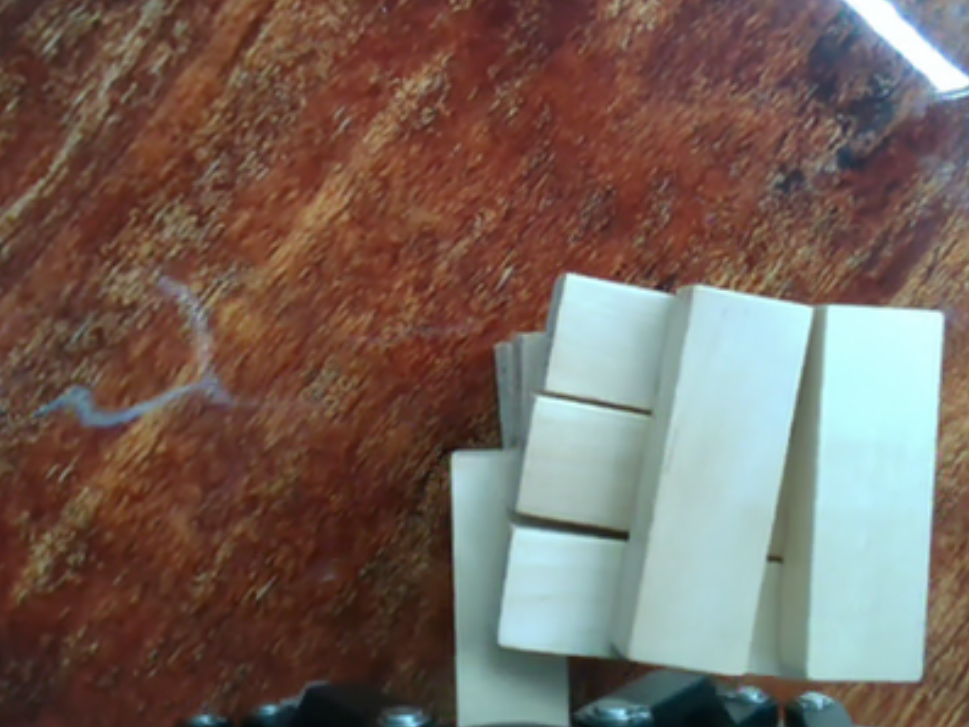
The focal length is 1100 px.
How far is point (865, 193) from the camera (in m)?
0.329
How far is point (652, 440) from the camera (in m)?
0.226
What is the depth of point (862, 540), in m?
0.223
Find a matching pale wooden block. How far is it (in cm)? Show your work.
Pixel: (853, 537)
Edge pixels: (844, 678), (867, 308)
Apparent span = sqrt((867 - 844)^2 + (678 - 308)^2) = 371 px
Real span: about 7.4 cm
Distance = focal length * real span / apparent span = 1100 * 7.4 / 371 = 21.9 cm
